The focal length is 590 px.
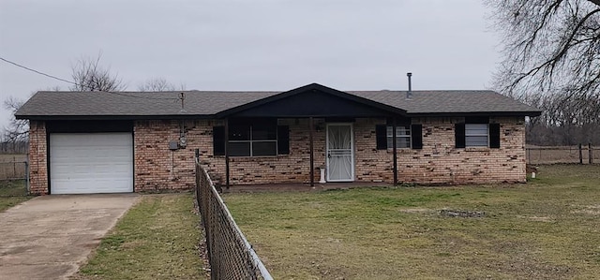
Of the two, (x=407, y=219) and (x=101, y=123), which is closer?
(x=407, y=219)

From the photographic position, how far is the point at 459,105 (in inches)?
805

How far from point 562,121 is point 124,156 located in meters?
33.3

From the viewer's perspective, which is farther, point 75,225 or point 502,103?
point 502,103

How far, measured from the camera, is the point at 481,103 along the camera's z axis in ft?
68.2

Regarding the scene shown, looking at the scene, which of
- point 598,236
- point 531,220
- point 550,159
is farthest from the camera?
point 550,159

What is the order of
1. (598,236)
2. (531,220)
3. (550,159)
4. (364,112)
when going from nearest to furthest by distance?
(598,236) < (531,220) < (364,112) < (550,159)

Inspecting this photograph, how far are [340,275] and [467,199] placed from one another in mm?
8881

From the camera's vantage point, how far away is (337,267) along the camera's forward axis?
7176 millimetres

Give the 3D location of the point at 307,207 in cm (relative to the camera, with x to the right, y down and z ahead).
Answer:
(16, 154, 1340)

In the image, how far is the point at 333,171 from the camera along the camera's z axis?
782 inches

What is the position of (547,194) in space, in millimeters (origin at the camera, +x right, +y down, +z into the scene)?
(6808, 1493, 16078)

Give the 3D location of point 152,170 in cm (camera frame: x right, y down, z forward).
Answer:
(-473, 99, 1877)

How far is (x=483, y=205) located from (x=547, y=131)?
47304mm

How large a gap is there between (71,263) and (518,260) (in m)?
5.77

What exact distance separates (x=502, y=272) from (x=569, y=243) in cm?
248

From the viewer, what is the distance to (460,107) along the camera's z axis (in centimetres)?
2011

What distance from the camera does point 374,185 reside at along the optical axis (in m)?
18.5

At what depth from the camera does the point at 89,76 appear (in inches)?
1773

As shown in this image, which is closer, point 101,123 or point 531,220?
point 531,220

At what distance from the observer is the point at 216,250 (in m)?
5.70

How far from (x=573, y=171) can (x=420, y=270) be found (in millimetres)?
21254

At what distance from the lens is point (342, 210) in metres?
12.8
